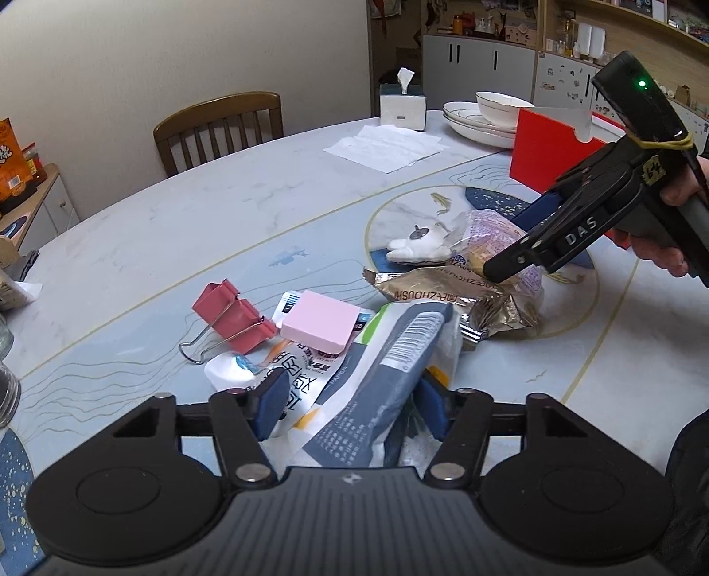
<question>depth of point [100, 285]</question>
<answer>Approximately 29.6 centimeters</answer>
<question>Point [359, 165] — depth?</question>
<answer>Approximately 45.3 centimeters</answer>
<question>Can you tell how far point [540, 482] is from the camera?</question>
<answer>Approximately 5.0 centimeters</answer>
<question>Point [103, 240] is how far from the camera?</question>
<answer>Approximately 36.4 centimeters</answer>
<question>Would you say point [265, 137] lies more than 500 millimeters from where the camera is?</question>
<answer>Yes</answer>
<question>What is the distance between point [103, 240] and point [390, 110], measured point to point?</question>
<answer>Approximately 53.2 centimeters</answer>
